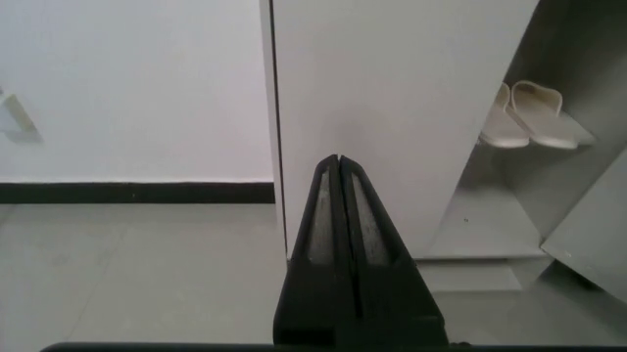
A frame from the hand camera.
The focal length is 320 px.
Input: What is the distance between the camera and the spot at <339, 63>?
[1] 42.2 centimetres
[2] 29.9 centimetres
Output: 2
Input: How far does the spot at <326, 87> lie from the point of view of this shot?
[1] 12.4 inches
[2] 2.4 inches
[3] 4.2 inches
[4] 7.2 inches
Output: 1
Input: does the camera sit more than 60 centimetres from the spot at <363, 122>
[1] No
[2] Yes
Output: 1
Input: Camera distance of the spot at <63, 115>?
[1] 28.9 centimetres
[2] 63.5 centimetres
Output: 2
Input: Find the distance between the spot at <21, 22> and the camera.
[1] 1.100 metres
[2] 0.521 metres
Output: 2
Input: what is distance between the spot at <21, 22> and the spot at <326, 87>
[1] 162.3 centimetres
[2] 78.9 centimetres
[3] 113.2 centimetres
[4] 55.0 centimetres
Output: 4
